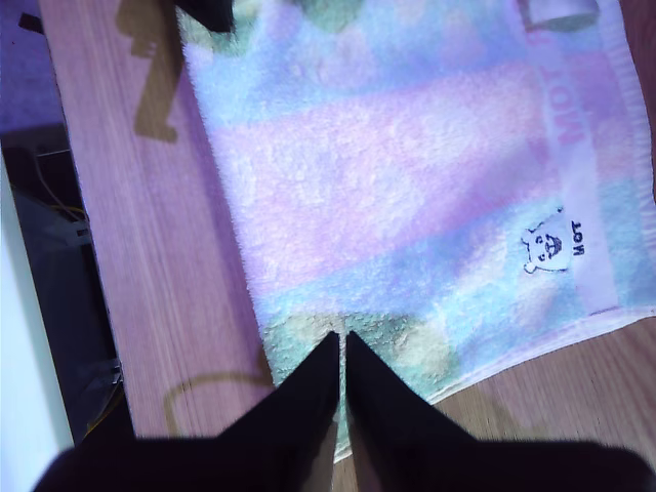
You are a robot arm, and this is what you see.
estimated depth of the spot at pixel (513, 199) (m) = 0.250
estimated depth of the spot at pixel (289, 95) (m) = 0.228
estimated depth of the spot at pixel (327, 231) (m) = 0.235
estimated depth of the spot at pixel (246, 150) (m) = 0.225
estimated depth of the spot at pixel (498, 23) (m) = 0.249
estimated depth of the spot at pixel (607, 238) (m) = 0.262
